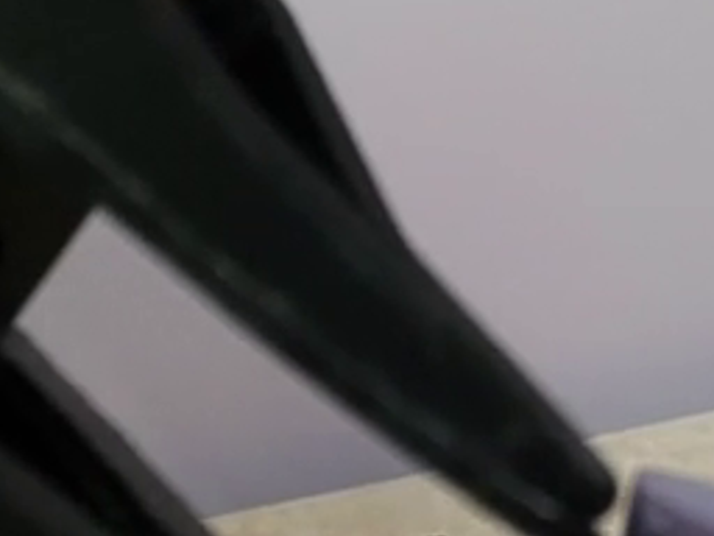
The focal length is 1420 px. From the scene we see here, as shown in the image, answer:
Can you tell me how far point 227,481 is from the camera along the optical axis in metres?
0.785

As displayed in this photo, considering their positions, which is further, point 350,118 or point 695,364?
point 695,364

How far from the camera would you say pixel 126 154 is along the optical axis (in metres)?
0.086

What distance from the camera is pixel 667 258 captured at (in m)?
0.815

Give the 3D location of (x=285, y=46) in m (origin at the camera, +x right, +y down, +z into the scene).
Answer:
(-0.007, -0.020, 0.130)

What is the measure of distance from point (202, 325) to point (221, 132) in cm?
68.6

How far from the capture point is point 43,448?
126 millimetres

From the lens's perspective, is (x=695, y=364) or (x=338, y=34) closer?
(x=338, y=34)

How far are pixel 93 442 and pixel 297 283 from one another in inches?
2.04

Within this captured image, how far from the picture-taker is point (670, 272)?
32.19 inches

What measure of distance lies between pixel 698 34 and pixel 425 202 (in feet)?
0.605

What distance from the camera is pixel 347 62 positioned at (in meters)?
0.751

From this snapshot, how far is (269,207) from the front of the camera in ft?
0.271

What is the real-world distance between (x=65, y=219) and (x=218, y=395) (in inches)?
24.87

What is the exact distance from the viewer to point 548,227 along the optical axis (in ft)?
2.610

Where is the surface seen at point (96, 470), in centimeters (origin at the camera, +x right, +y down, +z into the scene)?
(-2.3, 1.8, 12.2)

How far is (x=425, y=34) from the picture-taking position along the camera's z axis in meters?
0.758

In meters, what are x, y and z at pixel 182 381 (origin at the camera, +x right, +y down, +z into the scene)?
(-0.095, 0.061, 0.769)

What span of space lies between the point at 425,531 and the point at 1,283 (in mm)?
556
